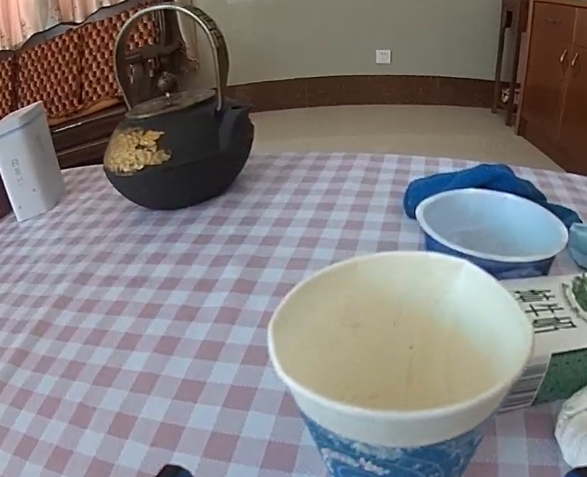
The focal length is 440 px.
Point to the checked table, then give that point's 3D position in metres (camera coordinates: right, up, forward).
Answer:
(30, 323), at (-0.201, -0.050, 0.283)

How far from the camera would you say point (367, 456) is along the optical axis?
104 millimetres

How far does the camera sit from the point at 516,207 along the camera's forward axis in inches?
9.57

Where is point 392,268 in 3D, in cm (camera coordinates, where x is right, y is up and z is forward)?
(3.2, -1.0, 14.0)

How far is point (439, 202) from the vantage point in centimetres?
25.4

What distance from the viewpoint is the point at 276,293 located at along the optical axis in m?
0.272

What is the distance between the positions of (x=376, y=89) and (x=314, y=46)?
1.458 ft

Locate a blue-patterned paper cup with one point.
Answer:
(397, 391)

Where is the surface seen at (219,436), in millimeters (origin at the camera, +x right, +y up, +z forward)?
(-36, -88, 183)

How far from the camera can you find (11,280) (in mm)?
348

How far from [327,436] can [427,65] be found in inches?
102.88

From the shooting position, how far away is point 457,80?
237.7 centimetres

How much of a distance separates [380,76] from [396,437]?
2566 mm

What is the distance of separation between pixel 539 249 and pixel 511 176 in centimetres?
8.9

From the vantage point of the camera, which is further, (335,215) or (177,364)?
(335,215)

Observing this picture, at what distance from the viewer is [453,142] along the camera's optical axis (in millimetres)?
1876

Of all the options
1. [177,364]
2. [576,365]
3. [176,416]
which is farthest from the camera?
[177,364]

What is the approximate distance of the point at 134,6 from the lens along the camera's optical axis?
2.093 m

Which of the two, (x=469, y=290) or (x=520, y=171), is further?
(x=520, y=171)

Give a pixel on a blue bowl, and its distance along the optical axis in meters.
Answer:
(490, 231), 0.252 meters

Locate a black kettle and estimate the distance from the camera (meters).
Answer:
[177, 149], 0.355 meters
